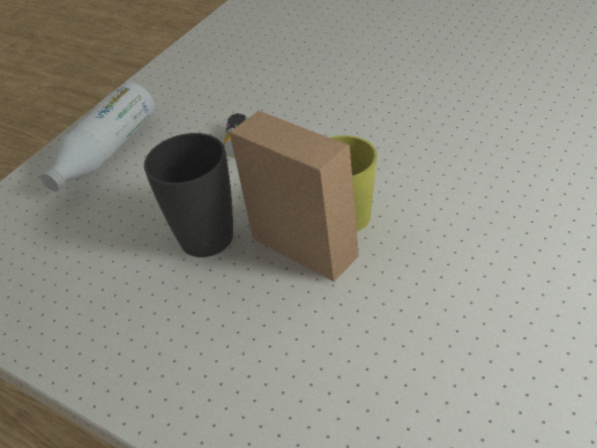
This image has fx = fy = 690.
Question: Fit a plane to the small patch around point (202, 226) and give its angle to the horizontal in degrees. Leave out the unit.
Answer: 83

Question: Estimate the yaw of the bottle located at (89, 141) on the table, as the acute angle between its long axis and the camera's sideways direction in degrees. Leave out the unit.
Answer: 64

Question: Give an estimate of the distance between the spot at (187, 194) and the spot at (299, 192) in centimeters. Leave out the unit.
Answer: 12

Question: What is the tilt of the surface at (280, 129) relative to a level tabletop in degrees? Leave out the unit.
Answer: 0

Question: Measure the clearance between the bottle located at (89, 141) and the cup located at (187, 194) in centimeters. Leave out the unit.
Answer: 17

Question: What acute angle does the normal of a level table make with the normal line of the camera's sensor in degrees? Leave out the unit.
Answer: 47

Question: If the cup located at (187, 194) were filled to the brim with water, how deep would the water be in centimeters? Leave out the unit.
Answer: 12

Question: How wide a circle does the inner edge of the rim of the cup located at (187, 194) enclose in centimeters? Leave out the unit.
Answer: 9

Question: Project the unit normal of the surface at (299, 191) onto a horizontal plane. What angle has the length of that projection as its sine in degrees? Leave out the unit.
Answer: 90

